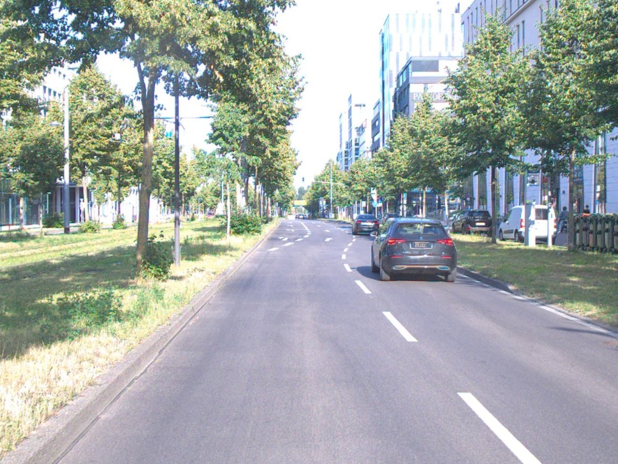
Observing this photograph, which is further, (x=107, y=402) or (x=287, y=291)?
(x=287, y=291)

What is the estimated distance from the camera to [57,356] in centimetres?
715

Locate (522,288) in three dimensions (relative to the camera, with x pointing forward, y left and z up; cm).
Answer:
(1657, -437, -109)

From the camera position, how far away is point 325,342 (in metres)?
9.98

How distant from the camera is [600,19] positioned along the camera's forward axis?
1755cm

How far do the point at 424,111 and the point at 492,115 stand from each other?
69.8ft

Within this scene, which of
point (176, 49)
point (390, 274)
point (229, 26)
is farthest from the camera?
point (390, 274)

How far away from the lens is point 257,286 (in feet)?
54.2

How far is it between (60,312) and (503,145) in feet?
83.5

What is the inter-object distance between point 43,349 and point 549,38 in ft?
72.6

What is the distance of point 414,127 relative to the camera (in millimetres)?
54762

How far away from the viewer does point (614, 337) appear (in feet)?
35.5

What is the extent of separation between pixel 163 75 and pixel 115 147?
42.0 meters

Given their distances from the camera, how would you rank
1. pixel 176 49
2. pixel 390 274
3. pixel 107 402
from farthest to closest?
pixel 390 274 > pixel 176 49 > pixel 107 402

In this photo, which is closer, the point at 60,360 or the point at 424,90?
the point at 60,360

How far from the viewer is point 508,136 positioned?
33662 mm

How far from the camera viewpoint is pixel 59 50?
13614 millimetres

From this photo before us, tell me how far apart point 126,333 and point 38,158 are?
1556 inches

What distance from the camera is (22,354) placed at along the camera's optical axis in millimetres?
7603

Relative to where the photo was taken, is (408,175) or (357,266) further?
(408,175)

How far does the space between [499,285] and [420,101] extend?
39.0m

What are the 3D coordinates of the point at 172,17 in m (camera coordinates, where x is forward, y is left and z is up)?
(13.73, 2.35, 3.51)

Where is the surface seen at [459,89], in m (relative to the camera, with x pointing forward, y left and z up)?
(36.06, -6.75, 6.10)
